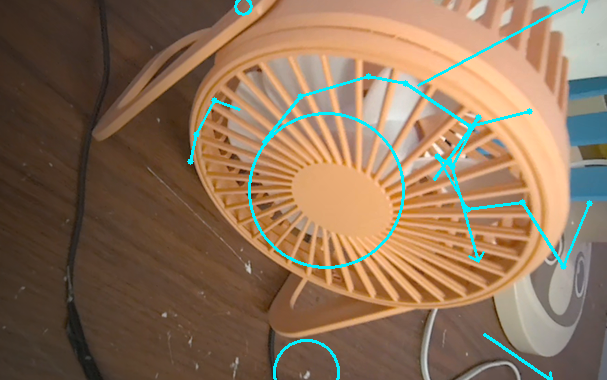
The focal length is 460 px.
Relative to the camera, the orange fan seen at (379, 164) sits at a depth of 167 millimetres.
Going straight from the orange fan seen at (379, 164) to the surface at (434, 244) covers 39 millimetres.
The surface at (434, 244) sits 185 millimetres from the camera.
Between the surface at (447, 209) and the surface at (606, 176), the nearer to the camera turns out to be the surface at (447, 209).
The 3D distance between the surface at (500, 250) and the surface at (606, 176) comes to 202 millimetres.
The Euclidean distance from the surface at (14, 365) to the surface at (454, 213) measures 176 millimetres.
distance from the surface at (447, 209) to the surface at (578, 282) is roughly 450 millimetres
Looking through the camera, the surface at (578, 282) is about 553 millimetres away.
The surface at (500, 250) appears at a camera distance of 175 millimetres.
